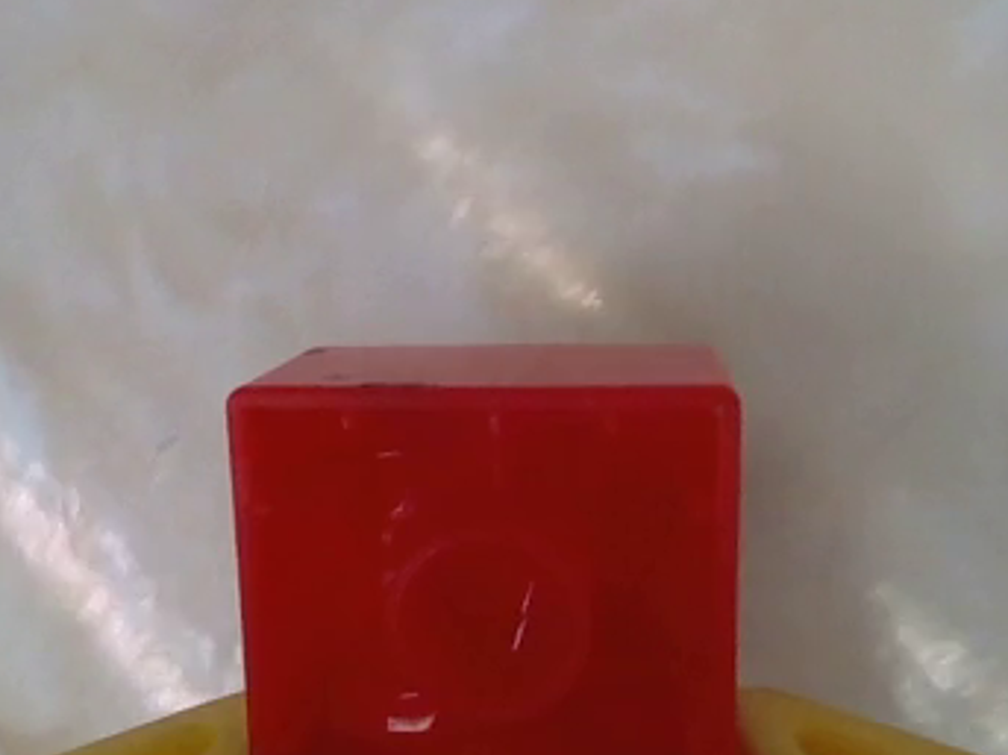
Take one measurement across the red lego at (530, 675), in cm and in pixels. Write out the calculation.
Physical size ≈ 3.3 cm
Endpoints: (248, 675), (736, 675)
Size in the image = 736 − 248 = 488 px
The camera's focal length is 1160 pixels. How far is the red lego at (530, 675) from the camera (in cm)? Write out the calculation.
Distance = focal length × physical size / size in the image = 1160 × 3.3 / 488 = 7.8 cm
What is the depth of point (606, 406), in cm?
7.5
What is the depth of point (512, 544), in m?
0.07
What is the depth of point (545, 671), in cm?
7.6
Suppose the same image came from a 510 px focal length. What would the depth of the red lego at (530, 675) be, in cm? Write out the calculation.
Distance = focal length × physical size / size in the image = 510 × 3.3 / 488 = 3.4 cm
